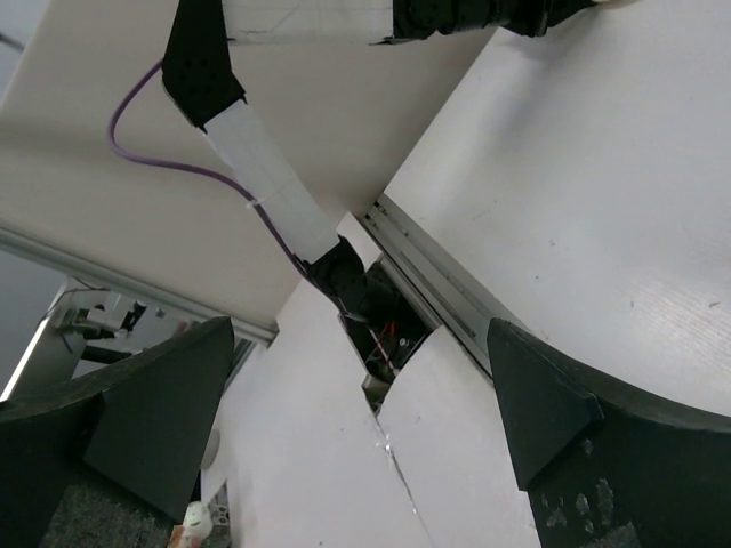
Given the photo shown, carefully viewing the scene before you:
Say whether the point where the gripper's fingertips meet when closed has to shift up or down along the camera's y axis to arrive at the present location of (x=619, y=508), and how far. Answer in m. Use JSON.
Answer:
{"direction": "down", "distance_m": 0.018}

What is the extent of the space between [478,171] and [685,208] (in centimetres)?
28.6

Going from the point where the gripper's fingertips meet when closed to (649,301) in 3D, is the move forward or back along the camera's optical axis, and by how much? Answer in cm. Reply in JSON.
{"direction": "forward", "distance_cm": 21.8}

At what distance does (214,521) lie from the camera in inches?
29.13

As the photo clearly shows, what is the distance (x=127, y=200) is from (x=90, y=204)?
54mm

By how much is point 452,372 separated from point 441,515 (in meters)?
0.141

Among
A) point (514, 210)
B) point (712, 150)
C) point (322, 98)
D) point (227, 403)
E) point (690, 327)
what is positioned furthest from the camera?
point (227, 403)

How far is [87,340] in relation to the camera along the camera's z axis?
3.278 feet

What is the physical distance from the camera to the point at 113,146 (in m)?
0.641

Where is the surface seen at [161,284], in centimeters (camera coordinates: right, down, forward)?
(-38.9, 2.6, 81.0)

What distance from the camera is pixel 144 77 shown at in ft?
2.024

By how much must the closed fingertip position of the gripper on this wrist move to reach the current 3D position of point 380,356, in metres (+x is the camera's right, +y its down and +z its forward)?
(0.013, 0.097, 0.458)

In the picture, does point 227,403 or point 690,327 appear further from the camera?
point 227,403

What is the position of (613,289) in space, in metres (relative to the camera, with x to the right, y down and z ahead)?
(0.212, 0.017, 0.396)

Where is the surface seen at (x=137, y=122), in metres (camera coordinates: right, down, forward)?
(-0.362, -0.225, 0.675)

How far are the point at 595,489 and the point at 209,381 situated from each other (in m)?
0.100

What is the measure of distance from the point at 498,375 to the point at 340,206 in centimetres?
74.3

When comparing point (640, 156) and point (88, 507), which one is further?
point (640, 156)

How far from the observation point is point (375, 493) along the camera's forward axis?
516mm

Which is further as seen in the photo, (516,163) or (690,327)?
(516,163)

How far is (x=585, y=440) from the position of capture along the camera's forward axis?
80 mm

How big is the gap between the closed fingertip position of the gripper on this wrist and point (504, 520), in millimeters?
323

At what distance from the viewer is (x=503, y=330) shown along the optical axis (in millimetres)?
132

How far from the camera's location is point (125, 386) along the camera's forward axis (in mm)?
88

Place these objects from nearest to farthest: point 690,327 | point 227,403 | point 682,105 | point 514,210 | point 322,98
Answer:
point 690,327, point 682,105, point 514,210, point 322,98, point 227,403

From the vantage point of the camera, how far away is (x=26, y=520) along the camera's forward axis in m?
0.066

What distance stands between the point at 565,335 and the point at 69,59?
73.0 centimetres
